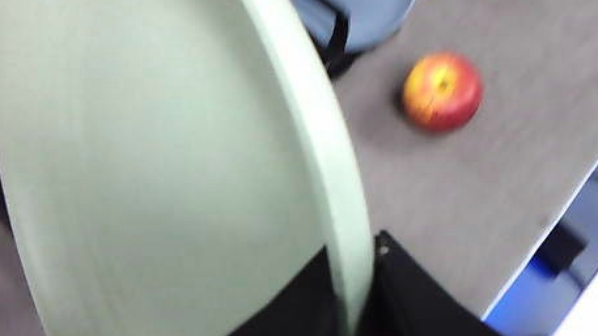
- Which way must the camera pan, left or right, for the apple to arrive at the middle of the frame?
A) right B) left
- A
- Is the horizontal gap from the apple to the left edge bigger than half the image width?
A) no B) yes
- B
